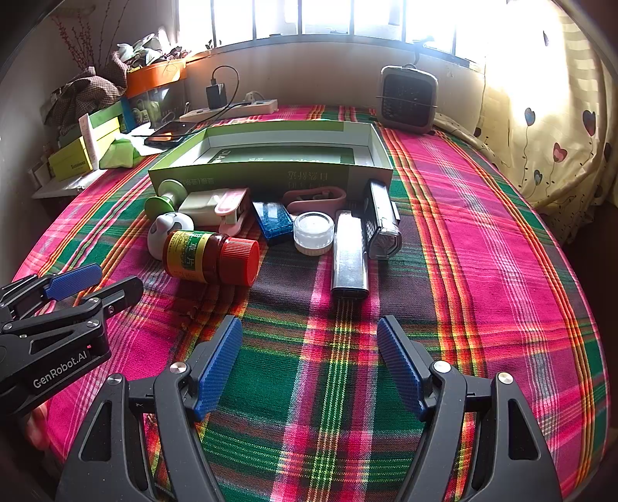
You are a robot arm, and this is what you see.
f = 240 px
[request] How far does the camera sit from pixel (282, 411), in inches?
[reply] 3.6 inches
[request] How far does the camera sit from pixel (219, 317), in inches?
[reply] 5.0 inches
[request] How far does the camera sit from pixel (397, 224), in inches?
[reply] 5.7 inches
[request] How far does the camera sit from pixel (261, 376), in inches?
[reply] 4.1 inches
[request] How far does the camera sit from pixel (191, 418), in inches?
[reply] 2.2 inches
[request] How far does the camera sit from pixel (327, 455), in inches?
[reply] 3.0 inches
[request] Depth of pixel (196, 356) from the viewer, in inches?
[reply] 3.0 inches
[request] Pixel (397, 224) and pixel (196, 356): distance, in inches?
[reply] 5.3 inches
